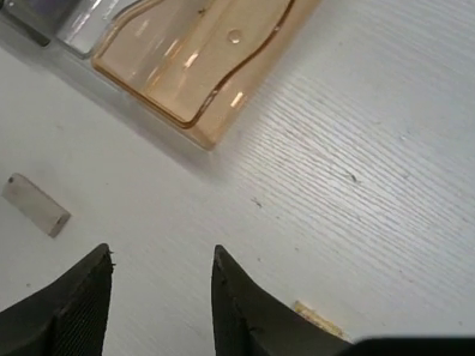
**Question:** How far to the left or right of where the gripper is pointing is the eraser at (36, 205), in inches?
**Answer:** Left by 3.9 inches.

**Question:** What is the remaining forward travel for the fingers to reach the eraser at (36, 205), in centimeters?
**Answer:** 13.3 centimeters.

